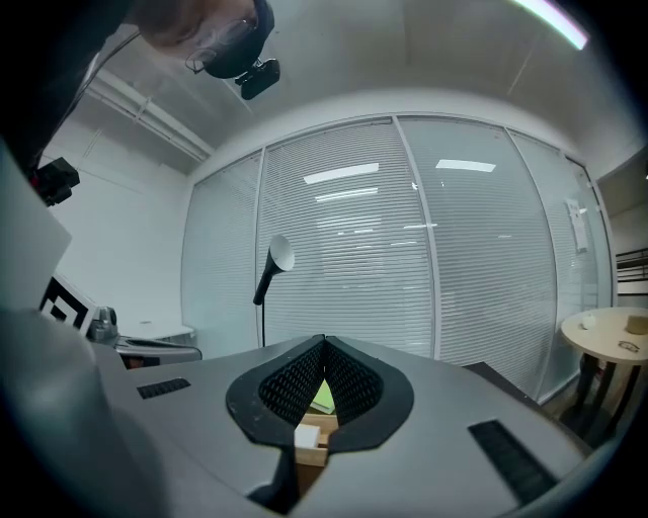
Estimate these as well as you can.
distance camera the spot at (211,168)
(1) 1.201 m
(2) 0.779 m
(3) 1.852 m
1
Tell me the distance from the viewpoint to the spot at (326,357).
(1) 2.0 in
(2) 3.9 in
2
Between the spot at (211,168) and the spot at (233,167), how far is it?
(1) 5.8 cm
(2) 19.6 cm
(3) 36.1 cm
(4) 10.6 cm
3
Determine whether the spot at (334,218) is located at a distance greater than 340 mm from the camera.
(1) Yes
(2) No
1
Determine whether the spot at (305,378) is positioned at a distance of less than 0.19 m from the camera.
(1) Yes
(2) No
1
